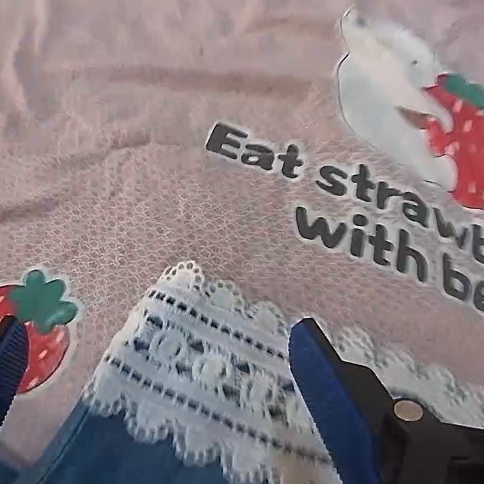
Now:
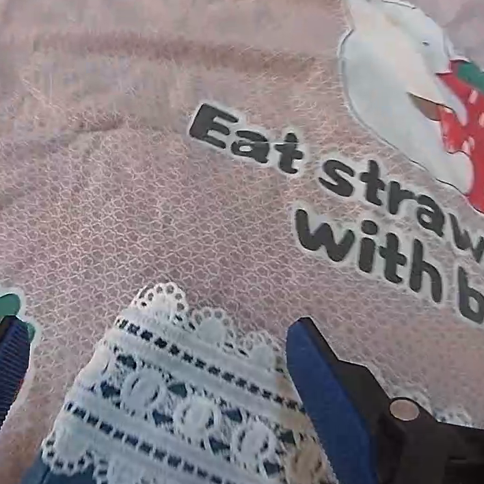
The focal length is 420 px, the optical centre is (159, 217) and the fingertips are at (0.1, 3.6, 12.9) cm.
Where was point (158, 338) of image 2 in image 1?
[180, 302]
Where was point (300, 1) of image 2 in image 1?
[301, 31]
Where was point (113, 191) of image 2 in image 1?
[143, 194]
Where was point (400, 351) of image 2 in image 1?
[388, 323]
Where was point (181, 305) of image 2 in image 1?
[199, 277]
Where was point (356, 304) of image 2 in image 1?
[348, 282]
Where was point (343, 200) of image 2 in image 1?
[336, 198]
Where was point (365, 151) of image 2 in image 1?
[356, 157]
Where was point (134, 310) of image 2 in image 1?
[161, 283]
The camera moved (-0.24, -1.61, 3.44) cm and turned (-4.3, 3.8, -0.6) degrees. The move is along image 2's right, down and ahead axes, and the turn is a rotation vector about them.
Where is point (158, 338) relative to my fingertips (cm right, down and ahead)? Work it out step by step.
In image 1: (180, 302)
Lens distortion: small
With the camera's turn undone = (180, 302) rotated by (4.3, -3.8, 0.6) degrees = (151, 270)
Shift in y = 270 − 338 = -68 px
Pixels from centre = 270 − 217 = 53 px
Depth = (focal length × move down − pixels from centre × move ahead) ÷ shift = (420 × (-1.61) − 53 × 3.44) ÷ (-68) = (-676.2 − 182.32) ÷ (-68) = -858.52 ÷ (-68) = 12.6 cm
Right of the camera = (x − centre x) × depth ÷ focal length = (158 − 159) × 12.6 ÷ 420 = 0.0 cm
Down from the camera = (y − centre y) × depth ÷ focal length = (338 − 217) × 12.6 ÷ 420 = 3.6 cm
From the fingertips = (right, down, depth) − fingertips = (0.0, 3.6, 12.6) − (0.1, 3.6, 12.9) = (-0.1, 0.0, -0.3) cm
Between the fingers? yes
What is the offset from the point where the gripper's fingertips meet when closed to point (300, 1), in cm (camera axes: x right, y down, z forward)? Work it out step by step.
In image 1: (301, 31)
Lens distortion: large, but it has little effect on this depth
With the camera's turn undone = (301, 31) rotated by (4.3, -3.8, 0.6) degrees = (277, -2)
Shift in x = 277 − 300 = -23 px
Pixels from centre = 277 − 159 = 118 px
Depth = (focal length × move right − pixels from centre × move ahead) ÷ shift = (420 × (-0.24) − 118 × 3.44) ÷ (-23) = (-100.8 − 405.92) ÷ (-23) = -506.72 ÷ (-23) = 22.0 cm
Right of the camera ≈ 8.6 cm
Down from the camera ≈ -13.1 cm
From the fingertips = (right, down, depth) − fingertips = (8.6, -13.1, 22.0) − (0.1, 3.6, 12.9) = (8.5, -16.7, 9.1) cm
Between the fingers? no
